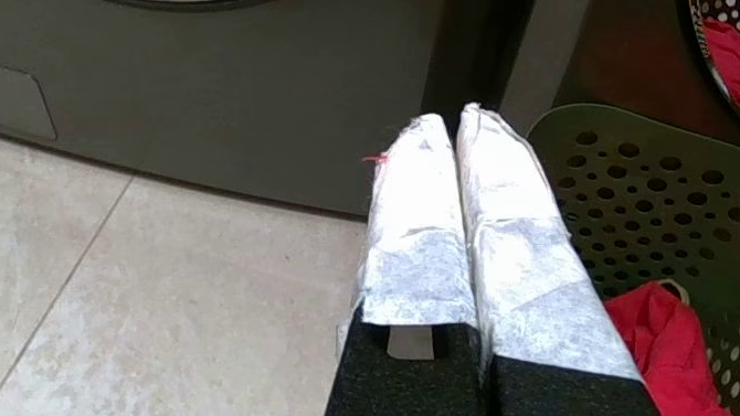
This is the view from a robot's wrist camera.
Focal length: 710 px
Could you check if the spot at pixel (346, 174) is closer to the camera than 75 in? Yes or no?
Yes.

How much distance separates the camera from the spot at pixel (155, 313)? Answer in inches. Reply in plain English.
The estimated depth of the spot at pixel (155, 313) from the camera is 33.0 in.

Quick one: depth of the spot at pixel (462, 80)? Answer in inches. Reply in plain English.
The spot at pixel (462, 80) appears at a camera distance of 29.0 in.

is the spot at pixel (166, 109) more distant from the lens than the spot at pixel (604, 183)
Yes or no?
Yes.

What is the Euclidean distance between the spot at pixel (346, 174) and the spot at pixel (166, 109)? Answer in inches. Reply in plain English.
The spot at pixel (346, 174) and the spot at pixel (166, 109) sit about 8.7 in from each other.

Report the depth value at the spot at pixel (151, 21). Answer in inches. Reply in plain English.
The estimated depth of the spot at pixel (151, 21) from the camera is 28.4 in.

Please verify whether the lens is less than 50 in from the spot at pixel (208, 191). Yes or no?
Yes.

